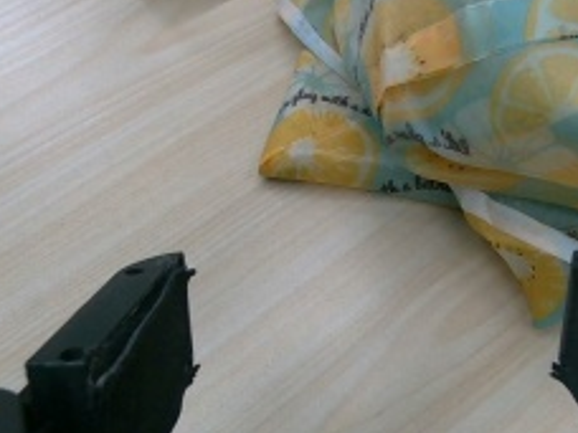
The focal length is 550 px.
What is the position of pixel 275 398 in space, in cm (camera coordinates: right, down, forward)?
(-0.4, 5.5, 16.3)

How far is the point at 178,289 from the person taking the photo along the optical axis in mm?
94

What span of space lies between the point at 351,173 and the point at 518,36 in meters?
0.077

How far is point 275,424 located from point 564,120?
0.373ft

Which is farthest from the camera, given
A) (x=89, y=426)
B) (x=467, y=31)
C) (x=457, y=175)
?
(x=457, y=175)

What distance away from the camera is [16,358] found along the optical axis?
0.177 metres

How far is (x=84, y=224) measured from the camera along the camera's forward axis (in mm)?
202

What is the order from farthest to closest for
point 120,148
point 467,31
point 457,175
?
point 120,148 → point 457,175 → point 467,31

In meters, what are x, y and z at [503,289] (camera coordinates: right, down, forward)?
(0.071, 0.024, 0.175)

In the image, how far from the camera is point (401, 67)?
0.482 ft

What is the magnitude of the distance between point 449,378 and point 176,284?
0.103 m

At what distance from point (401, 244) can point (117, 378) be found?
0.429 ft

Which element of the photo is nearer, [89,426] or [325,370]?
[89,426]

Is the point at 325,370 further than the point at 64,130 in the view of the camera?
No

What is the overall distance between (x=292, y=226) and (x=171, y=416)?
0.111 metres

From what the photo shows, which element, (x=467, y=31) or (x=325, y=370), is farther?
(x=325, y=370)

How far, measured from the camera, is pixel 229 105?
227 millimetres

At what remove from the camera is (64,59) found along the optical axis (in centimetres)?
24.9

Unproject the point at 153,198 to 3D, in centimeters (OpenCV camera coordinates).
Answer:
(-4.9, -0.6, 20.5)

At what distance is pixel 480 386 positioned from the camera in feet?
0.522

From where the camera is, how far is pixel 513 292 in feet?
0.571

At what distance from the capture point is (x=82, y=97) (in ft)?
0.772

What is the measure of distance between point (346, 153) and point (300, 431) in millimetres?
94
